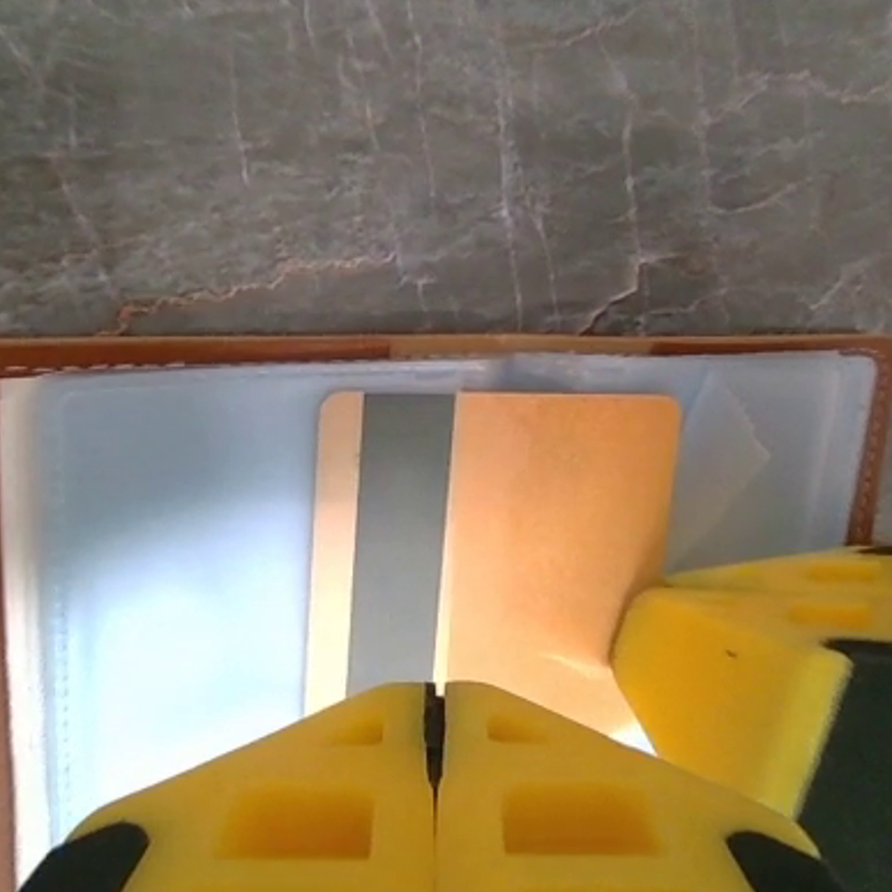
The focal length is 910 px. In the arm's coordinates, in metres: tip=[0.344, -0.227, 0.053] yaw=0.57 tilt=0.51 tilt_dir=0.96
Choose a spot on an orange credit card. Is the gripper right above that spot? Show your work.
Orange credit card: pixel (554, 531)
Where the gripper would land: (318, 592)
Gap right in the picture ~ 0.036 m
Gap up in the picture ~ 0.003 m
Picture right, in the arm's axes = (cos(yaw), sin(yaw)) = (cos(0.57), sin(0.57)) = (0.842, 0.540)
Picture up, in the arm's axes = (-sin(yaw), cos(yaw)) = (-0.540, 0.842)
Move = gap right * picture right + gap up * picture up = 0.036 * (0.842, 0.540) + 0.003 * (-0.540, 0.842) = (0.029, 0.022) m
Target = tip + move = (0.344, -0.227) + (0.029, 0.022) = (0.373, -0.205) m
Distance to move = sqrt(0.029**2 + 0.022**2) = 0.036 m
Lined up (within 0.02 m)? 0.036 >= 0.02, so no
